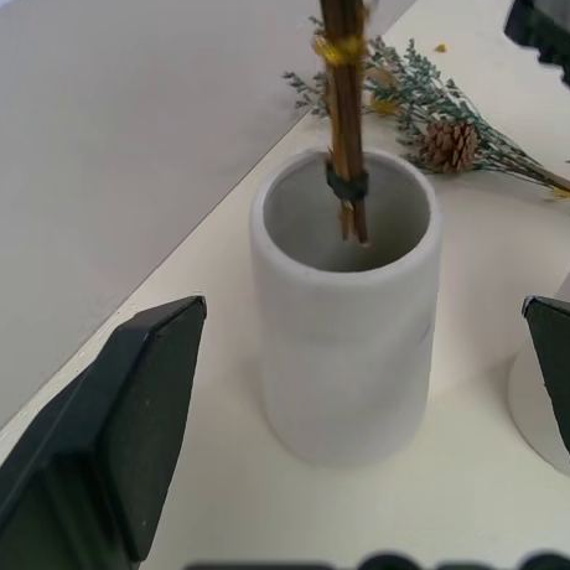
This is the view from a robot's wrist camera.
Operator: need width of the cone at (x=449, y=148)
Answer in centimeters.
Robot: 3.7 cm
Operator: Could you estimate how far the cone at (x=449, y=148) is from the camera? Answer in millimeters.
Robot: 330 mm
